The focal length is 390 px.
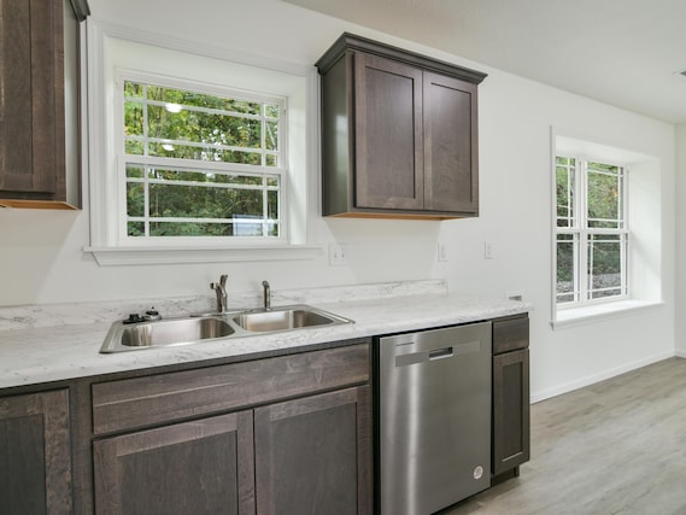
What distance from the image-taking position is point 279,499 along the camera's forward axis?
1412mm

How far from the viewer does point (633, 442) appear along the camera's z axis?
2.44 m

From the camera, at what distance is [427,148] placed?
2.12 m

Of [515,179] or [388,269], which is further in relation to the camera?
[515,179]

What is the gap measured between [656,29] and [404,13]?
161 centimetres

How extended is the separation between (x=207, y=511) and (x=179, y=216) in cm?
140

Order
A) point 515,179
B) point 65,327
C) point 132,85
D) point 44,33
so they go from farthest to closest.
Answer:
point 515,179, point 132,85, point 65,327, point 44,33

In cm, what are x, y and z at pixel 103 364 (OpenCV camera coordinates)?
(-70, 31, 115)

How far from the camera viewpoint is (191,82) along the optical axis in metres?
2.10

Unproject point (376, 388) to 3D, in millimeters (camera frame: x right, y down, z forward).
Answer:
(142, 545, 1596)

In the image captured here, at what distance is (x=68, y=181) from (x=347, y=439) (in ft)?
4.74

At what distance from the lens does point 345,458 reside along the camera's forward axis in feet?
5.04

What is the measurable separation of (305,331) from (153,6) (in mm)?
1693

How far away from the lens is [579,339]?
337cm

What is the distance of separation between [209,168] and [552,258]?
274 cm

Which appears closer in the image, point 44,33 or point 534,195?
point 44,33

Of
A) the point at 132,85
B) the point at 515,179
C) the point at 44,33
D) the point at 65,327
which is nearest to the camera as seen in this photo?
the point at 44,33

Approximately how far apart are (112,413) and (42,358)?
0.85ft

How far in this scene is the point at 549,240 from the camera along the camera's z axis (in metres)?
3.17

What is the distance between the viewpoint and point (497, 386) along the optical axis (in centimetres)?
192

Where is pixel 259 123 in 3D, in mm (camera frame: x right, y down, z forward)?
(-493, -797, 2313)

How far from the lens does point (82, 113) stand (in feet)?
5.61
